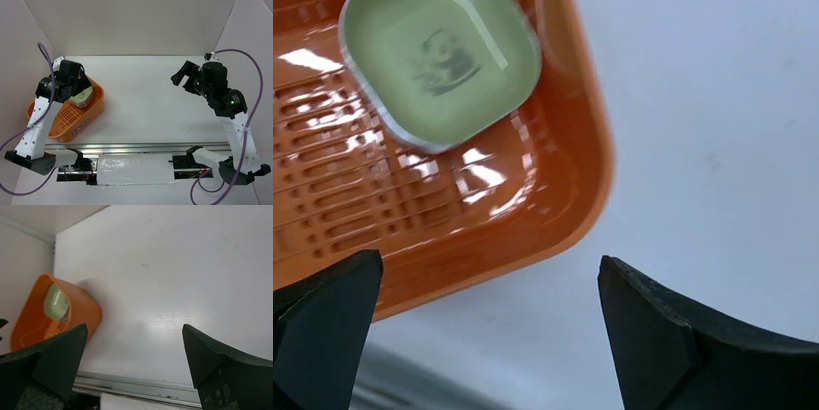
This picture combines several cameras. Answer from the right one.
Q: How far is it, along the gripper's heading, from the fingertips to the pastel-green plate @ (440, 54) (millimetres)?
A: 256
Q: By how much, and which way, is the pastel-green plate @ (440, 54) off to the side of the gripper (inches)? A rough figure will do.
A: left: 2
